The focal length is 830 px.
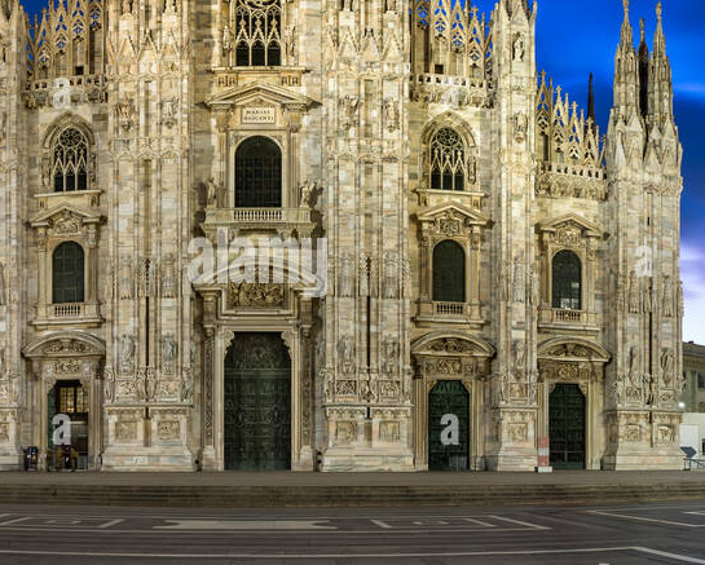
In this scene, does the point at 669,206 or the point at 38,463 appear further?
the point at 669,206

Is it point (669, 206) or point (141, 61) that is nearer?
point (141, 61)

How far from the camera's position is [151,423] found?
33.0 m

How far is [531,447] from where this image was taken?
36484 mm

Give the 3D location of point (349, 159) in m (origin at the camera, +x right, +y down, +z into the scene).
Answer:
(-0.21, -5.10, 34.94)

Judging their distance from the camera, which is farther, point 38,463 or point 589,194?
point 589,194

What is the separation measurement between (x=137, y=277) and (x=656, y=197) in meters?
24.1

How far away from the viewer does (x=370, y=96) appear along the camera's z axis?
35486mm

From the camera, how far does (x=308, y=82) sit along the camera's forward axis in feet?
120

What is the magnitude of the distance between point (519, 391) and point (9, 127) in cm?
2506

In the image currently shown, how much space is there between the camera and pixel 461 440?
36973 mm

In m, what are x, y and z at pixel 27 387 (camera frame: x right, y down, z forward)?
(-14.21, 4.55, 34.65)

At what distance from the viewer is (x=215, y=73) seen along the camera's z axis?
36.3 metres

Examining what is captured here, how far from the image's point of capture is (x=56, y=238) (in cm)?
3581

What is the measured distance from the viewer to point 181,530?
1667 centimetres

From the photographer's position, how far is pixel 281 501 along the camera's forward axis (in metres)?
23.7

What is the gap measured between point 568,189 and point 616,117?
13.4 ft

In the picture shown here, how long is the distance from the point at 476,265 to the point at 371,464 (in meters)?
10.3

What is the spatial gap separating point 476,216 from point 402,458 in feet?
36.7

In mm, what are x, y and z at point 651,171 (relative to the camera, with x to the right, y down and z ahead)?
(13729, -5134, 40802)

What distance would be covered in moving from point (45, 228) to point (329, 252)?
12749 millimetres
